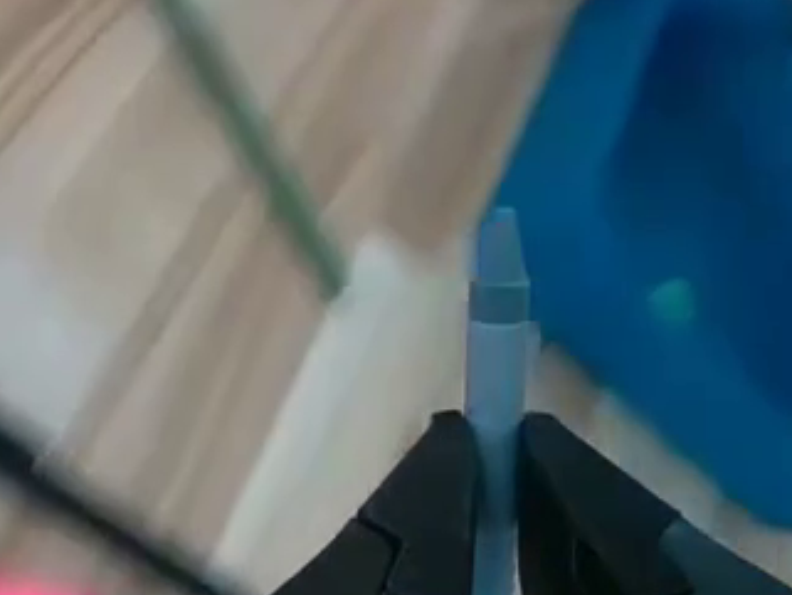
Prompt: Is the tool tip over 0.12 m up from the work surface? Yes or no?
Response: Yes

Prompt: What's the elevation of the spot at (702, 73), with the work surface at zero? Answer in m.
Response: 0.024 m

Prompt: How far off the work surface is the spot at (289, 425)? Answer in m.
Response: 0.000 m

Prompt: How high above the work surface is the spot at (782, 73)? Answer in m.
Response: 0.052 m

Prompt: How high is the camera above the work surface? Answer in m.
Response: 0.230 m

